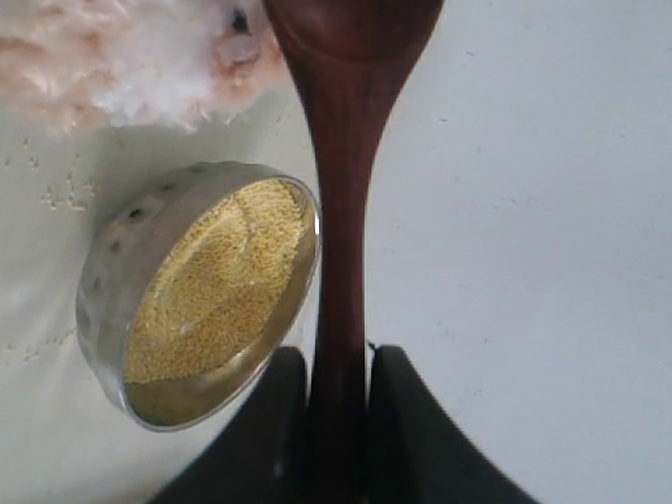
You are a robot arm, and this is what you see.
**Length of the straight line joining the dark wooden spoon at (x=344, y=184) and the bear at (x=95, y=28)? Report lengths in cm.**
~6.4cm

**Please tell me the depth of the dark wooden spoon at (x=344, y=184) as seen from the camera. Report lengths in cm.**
~10.8cm

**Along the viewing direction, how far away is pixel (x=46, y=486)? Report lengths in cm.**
~35.9cm

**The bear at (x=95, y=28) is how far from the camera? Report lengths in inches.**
~5.1in

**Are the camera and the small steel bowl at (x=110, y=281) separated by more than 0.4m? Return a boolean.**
False

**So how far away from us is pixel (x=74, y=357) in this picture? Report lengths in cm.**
~33.6cm

